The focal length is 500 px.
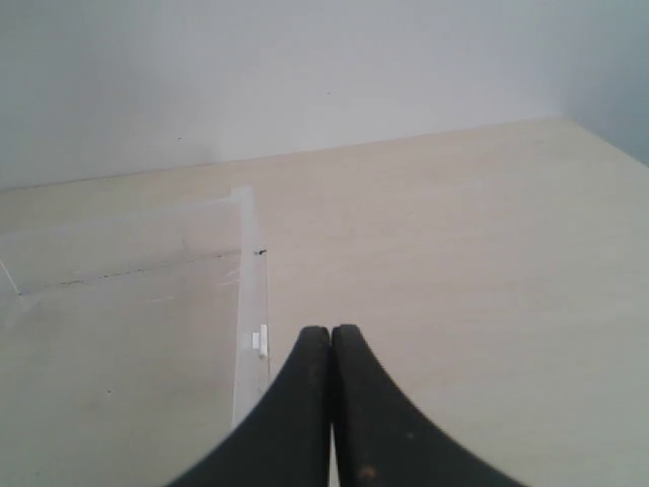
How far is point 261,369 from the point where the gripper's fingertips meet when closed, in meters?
0.23

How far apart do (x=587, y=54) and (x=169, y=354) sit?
0.66m

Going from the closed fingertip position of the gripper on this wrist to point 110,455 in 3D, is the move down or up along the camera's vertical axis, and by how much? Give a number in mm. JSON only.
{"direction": "down", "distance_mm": 110}

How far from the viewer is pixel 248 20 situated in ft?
1.95

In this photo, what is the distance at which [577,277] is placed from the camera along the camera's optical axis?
1.396 ft

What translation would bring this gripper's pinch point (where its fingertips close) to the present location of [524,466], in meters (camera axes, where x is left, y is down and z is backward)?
(-0.113, 0.103, -0.166)

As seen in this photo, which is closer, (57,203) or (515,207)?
(515,207)

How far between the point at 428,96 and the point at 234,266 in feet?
1.25

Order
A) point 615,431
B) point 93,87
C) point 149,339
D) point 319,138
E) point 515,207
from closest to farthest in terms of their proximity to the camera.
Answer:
point 615,431
point 149,339
point 515,207
point 93,87
point 319,138

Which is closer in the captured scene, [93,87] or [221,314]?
[221,314]

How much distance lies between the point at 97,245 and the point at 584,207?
1.575 ft

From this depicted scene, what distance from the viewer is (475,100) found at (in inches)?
27.82

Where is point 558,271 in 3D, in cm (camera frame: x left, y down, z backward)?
(-20.3, 4.0, -43.4)

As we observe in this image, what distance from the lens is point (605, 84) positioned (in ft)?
2.37

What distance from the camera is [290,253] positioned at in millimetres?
492

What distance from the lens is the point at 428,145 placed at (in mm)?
696

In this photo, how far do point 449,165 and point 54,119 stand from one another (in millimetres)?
499

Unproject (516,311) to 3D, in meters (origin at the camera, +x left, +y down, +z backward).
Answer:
(-0.152, 0.069, -0.395)

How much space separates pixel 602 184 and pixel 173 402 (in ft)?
1.62

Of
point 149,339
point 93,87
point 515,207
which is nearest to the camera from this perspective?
point 149,339

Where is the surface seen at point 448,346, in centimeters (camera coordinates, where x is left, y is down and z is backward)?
(-9.2, 9.0, -36.9)

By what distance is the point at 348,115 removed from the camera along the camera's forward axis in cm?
68.9

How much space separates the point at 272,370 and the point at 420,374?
0.10 meters

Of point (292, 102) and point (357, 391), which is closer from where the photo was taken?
point (357, 391)

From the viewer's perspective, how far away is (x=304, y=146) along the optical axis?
707 mm

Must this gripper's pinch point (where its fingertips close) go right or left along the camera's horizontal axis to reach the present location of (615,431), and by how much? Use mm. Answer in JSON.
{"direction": "right", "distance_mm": 173}

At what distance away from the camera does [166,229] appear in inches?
18.16
